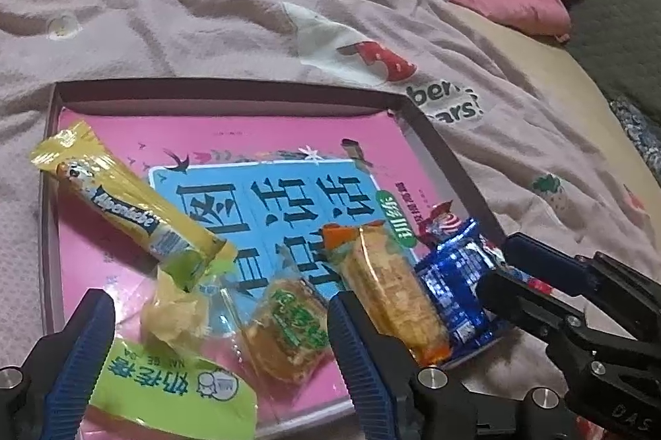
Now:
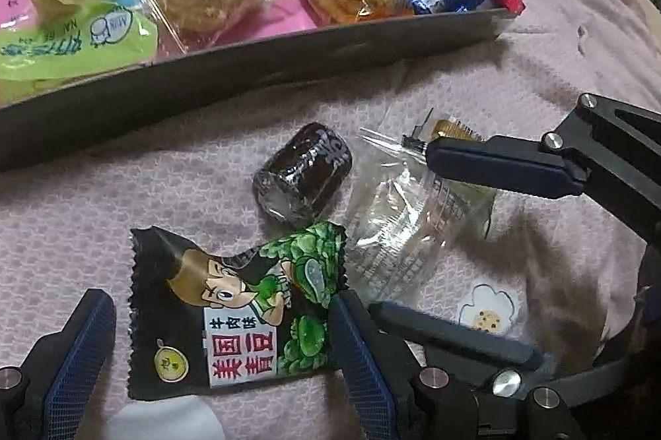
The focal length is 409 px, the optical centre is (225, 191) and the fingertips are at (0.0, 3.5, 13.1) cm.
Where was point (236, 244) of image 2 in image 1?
out of view
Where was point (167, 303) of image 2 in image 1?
out of view
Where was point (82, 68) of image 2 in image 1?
[193, 424]
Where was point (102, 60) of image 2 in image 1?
[210, 417]
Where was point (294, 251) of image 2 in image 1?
out of view
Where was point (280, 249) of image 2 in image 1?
out of view
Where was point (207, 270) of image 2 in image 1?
out of view
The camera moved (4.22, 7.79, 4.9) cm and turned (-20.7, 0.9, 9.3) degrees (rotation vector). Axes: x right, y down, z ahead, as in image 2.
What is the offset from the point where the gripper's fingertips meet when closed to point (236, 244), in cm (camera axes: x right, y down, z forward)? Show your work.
Same point in image 1: out of view, so can't triangulate
Depth ≈ 13.5 cm
Right of the camera = (x - centre x) × depth / focal length = (236 - 225) × 13.5 / 409 = 0.4 cm
Down from the camera = (y - centre y) × depth / focal length = (244 - 191) × 13.5 / 409 = 1.7 cm
From the fingertips = (right, down, depth) - fingertips = (0.4, 1.7, 13.5) - (0.0, 3.5, 13.1) = (0.4, -1.8, 0.4) cm
If I closed now, would that point be between the fingertips? maybe
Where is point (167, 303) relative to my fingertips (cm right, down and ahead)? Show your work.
Same point in image 1: out of view, so can't triangulate
Depth ≈ 11.2 cm
Right of the camera = (x - centre x) × depth / focal length = (167 - 225) × 11.2 / 409 = -1.6 cm
Down from the camera = (y - centre y) × depth / focal length = (303 - 191) × 11.2 / 409 = 3.1 cm
From the fingertips = (right, down, depth) - fingertips = (-1.6, 3.1, 11.2) - (0.0, 3.5, 13.1) = (-1.6, -0.4, -1.9) cm
If I closed now, would that point be between the fingertips? yes
